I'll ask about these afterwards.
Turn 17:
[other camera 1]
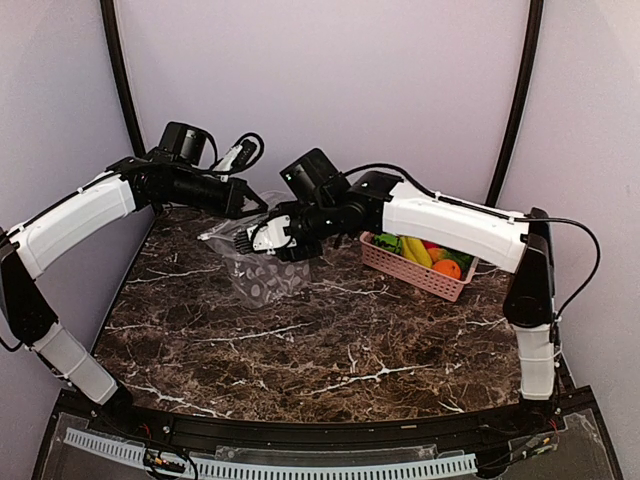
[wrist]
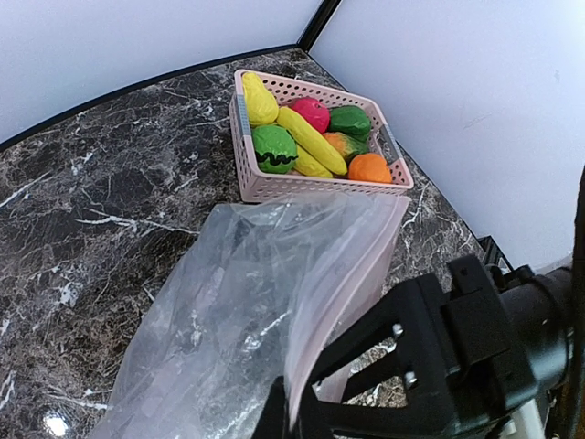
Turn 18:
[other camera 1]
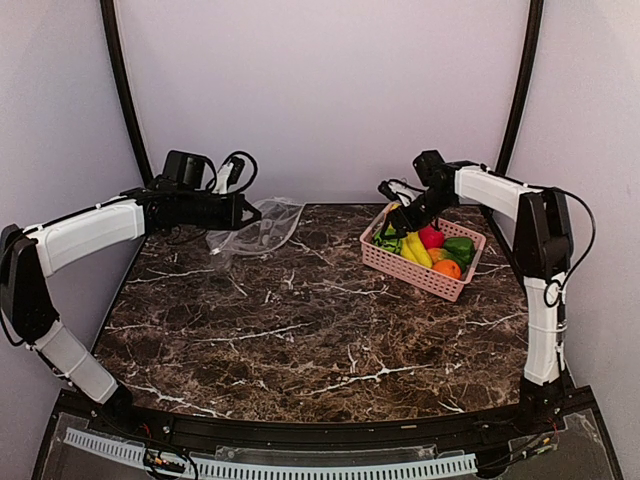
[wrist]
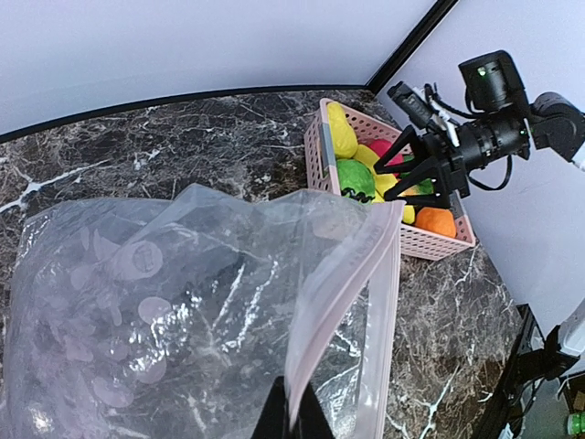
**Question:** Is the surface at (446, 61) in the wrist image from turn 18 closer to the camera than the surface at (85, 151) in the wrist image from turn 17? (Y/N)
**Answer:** N

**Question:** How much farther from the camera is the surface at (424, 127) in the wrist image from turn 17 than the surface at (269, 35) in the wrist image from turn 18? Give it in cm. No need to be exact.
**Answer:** 25

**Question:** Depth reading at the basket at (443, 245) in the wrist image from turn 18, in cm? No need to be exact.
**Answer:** 46

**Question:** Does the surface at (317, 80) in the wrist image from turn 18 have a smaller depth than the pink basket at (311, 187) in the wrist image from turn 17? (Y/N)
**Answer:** N

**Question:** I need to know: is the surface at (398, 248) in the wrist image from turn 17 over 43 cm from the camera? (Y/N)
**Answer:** Y

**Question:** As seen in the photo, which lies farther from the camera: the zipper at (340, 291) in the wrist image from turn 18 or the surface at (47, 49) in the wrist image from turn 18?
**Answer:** surface at (47, 49) in the wrist image from turn 18

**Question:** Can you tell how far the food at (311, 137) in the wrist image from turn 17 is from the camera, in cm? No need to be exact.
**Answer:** 47

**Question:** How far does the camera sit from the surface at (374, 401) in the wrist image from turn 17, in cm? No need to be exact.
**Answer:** 39

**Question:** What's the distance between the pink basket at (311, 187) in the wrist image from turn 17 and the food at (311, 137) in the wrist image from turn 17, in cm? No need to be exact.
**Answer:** 9

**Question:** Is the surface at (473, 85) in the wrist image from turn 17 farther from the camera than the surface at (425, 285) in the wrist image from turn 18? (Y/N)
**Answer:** Y

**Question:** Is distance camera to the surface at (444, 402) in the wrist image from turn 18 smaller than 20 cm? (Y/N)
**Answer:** N

